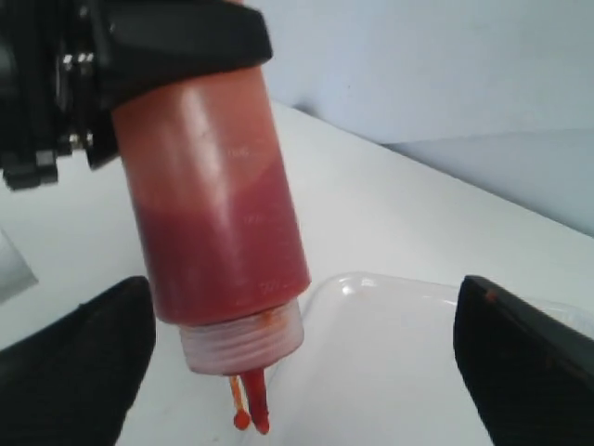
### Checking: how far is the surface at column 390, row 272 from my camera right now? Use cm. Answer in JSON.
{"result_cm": 38.2}

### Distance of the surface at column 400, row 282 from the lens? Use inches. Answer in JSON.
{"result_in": 14.5}

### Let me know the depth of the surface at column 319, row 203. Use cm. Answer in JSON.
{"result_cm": 48.3}

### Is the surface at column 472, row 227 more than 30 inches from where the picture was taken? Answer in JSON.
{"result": false}

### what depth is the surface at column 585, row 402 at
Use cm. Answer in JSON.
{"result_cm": 6.9}

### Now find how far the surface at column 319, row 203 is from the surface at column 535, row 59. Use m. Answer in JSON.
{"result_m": 0.236}

